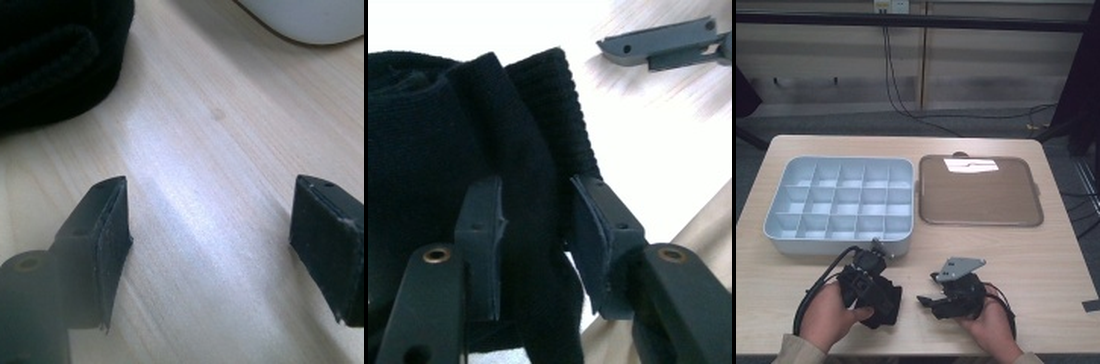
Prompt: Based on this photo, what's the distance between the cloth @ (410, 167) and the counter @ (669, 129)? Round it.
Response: Straight line: 14 centimetres.

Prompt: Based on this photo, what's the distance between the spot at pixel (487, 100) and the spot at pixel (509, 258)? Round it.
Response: Straight line: 4 centimetres.

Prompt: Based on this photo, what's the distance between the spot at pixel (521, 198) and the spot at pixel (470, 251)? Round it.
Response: Straight line: 2 centimetres.

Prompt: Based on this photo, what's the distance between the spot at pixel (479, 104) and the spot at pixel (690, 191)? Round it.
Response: Straight line: 14 centimetres.

